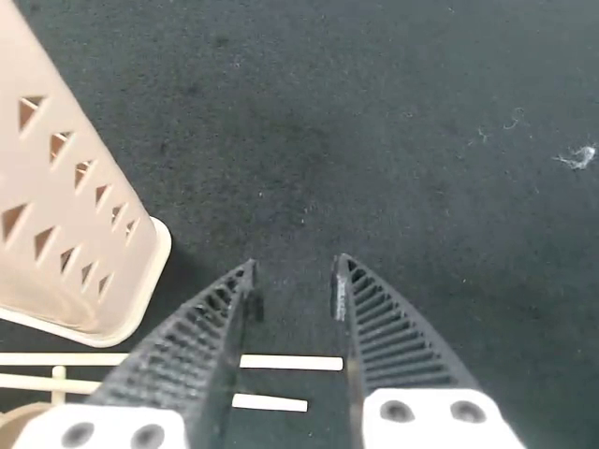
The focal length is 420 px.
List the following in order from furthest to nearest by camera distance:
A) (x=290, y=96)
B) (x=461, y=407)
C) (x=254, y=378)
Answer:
1. (x=290, y=96)
2. (x=254, y=378)
3. (x=461, y=407)

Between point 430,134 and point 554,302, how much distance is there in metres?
0.113

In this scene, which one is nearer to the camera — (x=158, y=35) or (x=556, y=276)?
(x=556, y=276)

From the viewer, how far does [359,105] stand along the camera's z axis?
26.4cm

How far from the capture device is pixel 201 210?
0.238 m

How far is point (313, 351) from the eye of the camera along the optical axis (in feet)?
0.682

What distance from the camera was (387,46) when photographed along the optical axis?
282 millimetres

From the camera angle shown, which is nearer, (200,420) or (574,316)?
(200,420)

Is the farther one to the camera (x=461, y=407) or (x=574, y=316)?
(x=574, y=316)

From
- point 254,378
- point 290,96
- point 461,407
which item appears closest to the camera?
point 461,407

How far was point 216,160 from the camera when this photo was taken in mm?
251

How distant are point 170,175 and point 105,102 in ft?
0.230

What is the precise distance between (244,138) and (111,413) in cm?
19.7

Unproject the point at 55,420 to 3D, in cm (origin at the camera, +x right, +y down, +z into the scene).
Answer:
(-4.2, 3.6, 7.5)

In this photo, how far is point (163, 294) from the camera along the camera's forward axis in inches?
8.63

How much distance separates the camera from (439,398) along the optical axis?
81mm

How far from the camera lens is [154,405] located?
0.082 metres

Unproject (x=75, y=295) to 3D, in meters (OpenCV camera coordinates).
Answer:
(-0.083, 0.029, 0.163)

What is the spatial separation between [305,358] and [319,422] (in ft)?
0.093

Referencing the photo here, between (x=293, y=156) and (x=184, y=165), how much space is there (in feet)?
0.210

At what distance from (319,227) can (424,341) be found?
0.456 ft

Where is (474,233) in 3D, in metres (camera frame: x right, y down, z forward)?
(0.098, 0.008, 0.230)

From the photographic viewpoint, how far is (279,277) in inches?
8.75
